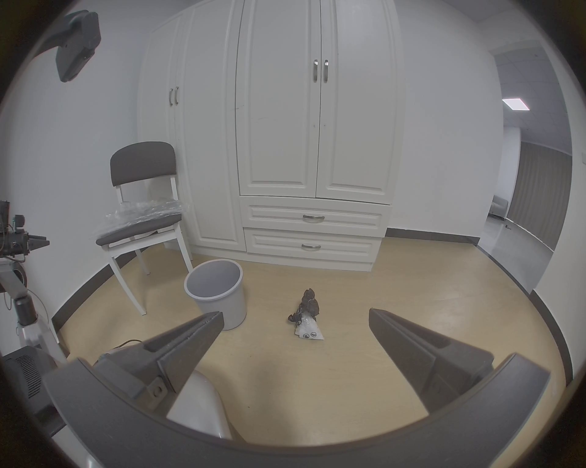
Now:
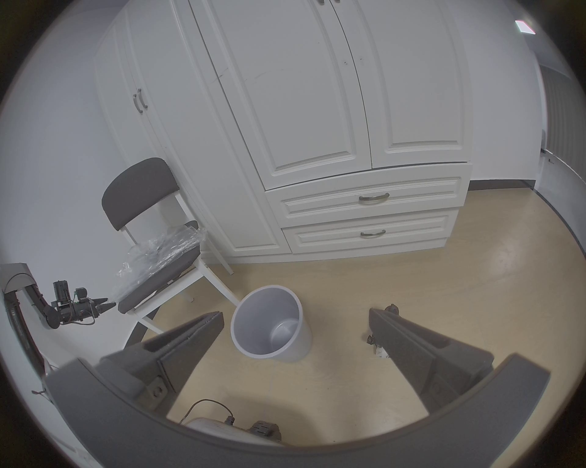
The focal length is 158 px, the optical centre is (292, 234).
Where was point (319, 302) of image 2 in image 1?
[258, 291]
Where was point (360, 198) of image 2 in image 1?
[304, 216]
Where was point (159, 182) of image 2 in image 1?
[163, 162]
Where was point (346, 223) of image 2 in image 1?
[292, 234]
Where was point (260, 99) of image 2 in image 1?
[256, 133]
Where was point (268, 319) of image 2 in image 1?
[214, 292]
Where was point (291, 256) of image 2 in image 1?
[245, 255]
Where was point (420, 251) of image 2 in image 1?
[349, 271]
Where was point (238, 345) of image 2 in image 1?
[188, 290]
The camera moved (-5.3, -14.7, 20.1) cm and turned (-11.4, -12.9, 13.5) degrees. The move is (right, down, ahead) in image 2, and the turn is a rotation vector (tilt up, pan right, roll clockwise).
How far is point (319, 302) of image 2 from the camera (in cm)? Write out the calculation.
In image 1: (258, 291)
Lens distortion: small
With the camera's turn undone = (258, 291) rotated by (11.4, 12.9, -13.5) degrees = (304, 259)
Shift in y = 259 − 302 = -43 px
Pixels from centre = 259 − 234 = 25 px
Depth = (focal length × move down − pixels from centre × move ahead) ÷ shift = (158 × (-14.7) − 25 × 20.1) ÷ (-43) = (-2322.6 − 502.5) ÷ (-43) = -2825.1 ÷ (-43) = 65.7 cm
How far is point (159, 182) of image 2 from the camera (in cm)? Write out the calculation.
In image 1: (163, 162)
Lens distortion: too large to triangulate
Depth by eye ≈ 55.3 cm
